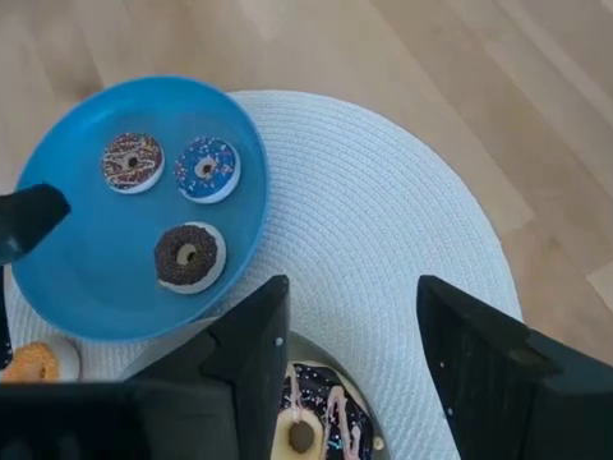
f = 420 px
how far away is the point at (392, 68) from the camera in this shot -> 0.327 m.
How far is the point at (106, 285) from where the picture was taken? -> 0.302 m.
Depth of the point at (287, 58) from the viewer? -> 0.347 m.
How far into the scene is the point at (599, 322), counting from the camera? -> 0.249 m.
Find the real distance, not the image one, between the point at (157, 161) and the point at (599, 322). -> 0.324 m.
